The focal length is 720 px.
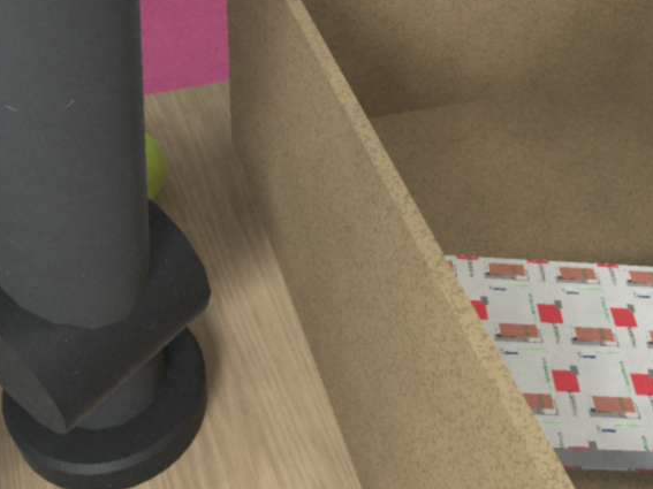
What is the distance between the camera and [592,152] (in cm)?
65.2

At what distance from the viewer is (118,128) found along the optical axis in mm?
253

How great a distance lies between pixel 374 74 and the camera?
622 mm

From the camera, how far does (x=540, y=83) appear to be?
70.0 centimetres

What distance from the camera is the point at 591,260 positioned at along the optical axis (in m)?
0.567

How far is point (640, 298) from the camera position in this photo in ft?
1.668

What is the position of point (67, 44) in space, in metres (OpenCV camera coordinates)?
(-0.075, -0.058, 0.211)

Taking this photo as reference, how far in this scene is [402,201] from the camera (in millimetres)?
290

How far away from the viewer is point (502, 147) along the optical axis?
2.124 feet

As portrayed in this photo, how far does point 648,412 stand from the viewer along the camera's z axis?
450 millimetres
